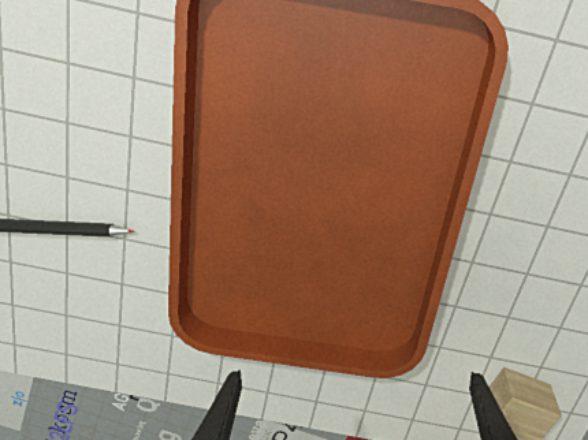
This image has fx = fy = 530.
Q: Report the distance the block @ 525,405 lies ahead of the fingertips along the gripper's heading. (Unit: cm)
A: 9.8 centimetres
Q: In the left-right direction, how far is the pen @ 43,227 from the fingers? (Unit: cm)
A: left by 16.0 centimetres
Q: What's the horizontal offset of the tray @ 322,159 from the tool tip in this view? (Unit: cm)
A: left by 1.7 centimetres
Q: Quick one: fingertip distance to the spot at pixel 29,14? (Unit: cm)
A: 20.8 centimetres
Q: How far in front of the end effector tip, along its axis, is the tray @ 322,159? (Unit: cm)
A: 12.0 centimetres
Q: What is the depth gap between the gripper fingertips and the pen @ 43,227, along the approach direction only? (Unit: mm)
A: 122 millimetres
